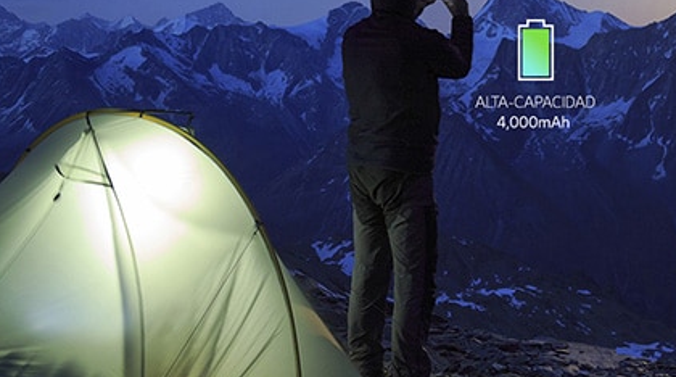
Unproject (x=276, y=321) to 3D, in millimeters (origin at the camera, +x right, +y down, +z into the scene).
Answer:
(-544, 1179, 8720)

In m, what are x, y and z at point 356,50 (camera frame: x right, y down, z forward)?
(0.17, -1.21, 8.72)

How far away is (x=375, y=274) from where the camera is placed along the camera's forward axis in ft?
29.9

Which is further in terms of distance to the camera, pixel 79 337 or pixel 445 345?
pixel 445 345

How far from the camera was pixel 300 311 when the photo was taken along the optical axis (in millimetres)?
8969

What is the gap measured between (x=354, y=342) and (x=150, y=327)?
1907 millimetres

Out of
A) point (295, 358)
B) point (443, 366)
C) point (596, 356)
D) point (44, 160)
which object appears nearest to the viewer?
point (295, 358)

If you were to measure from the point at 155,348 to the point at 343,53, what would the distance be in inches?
120

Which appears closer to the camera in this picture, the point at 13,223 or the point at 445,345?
the point at 13,223

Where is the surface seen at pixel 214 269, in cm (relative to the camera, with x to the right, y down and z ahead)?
(-111, 74, 902)

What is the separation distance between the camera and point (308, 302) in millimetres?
9499

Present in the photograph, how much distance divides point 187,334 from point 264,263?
0.95 meters

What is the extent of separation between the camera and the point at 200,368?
8.51m

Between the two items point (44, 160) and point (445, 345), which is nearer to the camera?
point (44, 160)

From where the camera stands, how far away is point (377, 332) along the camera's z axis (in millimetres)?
9278

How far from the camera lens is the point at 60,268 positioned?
9335mm

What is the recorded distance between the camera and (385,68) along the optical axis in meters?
8.56

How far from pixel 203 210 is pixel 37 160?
224 centimetres

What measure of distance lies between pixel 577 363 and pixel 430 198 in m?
7.65

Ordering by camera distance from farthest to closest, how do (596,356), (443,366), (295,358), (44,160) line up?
(596,356)
(443,366)
(44,160)
(295,358)

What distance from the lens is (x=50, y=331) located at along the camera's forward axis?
9.01m

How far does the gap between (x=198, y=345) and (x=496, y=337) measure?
9.42m

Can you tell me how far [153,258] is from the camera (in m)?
9.04
